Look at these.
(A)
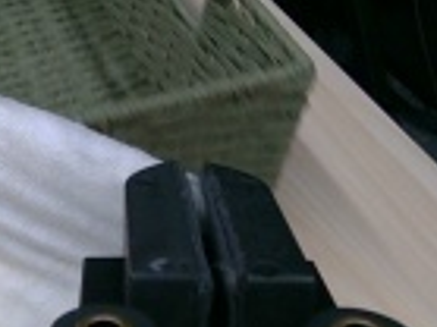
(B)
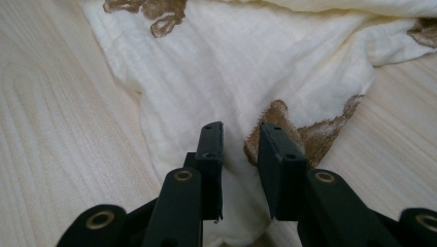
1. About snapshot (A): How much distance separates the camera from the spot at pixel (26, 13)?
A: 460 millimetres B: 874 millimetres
A: 460 millimetres
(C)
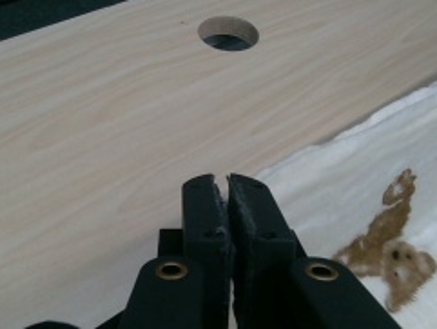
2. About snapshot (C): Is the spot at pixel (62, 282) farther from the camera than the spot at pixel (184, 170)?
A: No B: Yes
A: No
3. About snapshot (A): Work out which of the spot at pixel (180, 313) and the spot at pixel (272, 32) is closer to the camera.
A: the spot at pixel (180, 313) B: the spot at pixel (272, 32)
A: the spot at pixel (180, 313)
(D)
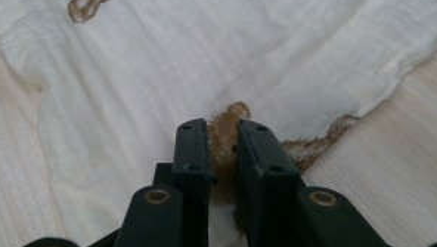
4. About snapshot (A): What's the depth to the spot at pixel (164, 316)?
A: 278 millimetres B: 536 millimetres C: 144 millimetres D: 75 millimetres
D: 75 millimetres
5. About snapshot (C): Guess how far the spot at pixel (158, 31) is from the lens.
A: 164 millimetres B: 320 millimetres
B: 320 millimetres
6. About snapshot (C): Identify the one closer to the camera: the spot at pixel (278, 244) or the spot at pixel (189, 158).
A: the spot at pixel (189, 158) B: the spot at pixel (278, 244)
B: the spot at pixel (278, 244)
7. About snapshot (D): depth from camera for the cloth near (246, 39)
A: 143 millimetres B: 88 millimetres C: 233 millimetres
A: 143 millimetres
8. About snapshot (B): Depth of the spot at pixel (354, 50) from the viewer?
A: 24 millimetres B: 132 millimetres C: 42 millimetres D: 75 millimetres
B: 132 millimetres
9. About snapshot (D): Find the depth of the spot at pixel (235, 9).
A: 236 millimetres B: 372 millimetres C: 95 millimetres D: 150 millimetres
D: 150 millimetres
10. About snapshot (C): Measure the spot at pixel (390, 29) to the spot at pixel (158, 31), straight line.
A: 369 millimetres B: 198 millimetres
B: 198 millimetres
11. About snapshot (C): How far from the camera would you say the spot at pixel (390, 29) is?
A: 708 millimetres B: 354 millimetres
B: 354 millimetres
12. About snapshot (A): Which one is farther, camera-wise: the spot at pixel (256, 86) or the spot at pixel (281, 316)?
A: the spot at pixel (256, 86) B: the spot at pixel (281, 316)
A: the spot at pixel (256, 86)
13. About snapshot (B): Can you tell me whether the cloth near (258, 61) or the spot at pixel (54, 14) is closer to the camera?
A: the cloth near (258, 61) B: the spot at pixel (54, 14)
A: the cloth near (258, 61)
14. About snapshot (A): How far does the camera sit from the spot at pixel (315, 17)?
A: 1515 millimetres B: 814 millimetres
A: 1515 millimetres
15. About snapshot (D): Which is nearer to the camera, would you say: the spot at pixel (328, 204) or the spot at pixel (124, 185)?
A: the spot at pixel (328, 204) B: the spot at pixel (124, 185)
A: the spot at pixel (328, 204)
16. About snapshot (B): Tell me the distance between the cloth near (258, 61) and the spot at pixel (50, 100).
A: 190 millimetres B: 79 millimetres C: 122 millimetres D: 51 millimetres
C: 122 millimetres
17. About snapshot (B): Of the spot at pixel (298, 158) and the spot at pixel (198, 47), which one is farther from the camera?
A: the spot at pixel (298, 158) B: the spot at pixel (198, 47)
B: the spot at pixel (198, 47)
